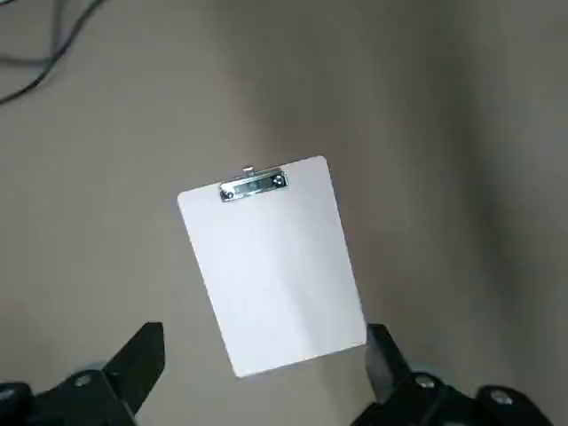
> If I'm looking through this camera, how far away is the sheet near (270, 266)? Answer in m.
0.526 m
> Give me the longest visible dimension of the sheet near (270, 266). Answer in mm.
313 mm
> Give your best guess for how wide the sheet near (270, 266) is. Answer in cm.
22.2 cm
